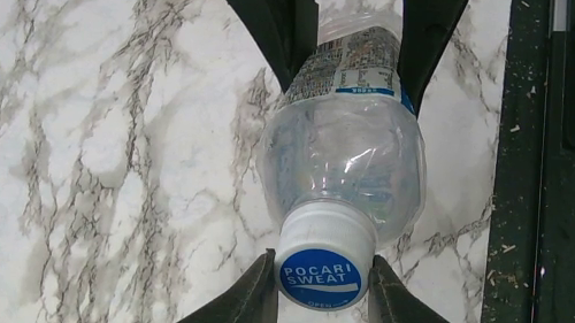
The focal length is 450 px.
> lateral offset of the bottle located at (339, 162) from the gripper fingers?
Right 0.005 metres
> Quick check: fingertips to the bottle located at (339, 162), along the approach axis, how far?
0.027 metres
> In a straight line, how far is the cap located at (327, 243) from the fingertips?
0.023 metres
